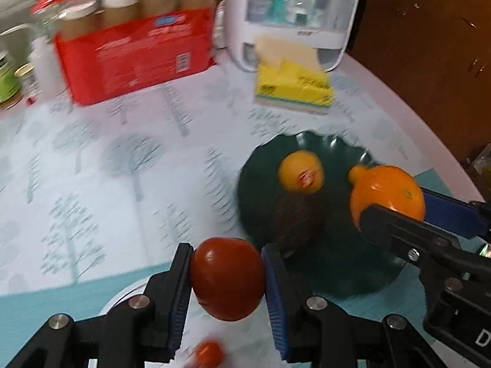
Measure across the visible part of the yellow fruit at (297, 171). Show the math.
Physical size ~ 5.4 cm
Opposite edges: (278, 171), (323, 171)
Apparent size = 323 - 278 = 45 px
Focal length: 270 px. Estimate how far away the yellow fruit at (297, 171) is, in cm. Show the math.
Distance = focal length * physical size / apparent size = 270 * 5.4 / 45 = 32.4 cm
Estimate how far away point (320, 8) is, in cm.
43.4
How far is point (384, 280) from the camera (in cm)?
24.5
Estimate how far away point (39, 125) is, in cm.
40.0
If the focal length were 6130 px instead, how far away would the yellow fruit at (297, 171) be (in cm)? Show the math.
Distance = focal length * physical size / apparent size = 6130 * 5.4 / 45 = 735.6 cm
